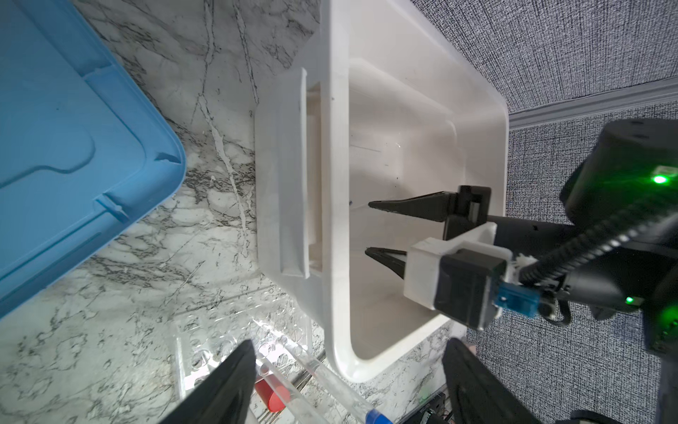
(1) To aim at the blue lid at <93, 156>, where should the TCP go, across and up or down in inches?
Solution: left: 7.5, up: 1.8
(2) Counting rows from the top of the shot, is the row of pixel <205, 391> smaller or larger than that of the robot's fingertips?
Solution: larger
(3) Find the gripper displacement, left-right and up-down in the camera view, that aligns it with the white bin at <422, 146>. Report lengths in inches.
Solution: right: 5.3, up: 0.2
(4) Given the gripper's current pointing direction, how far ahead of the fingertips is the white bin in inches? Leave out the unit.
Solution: 14.1
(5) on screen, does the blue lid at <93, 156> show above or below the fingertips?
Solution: above
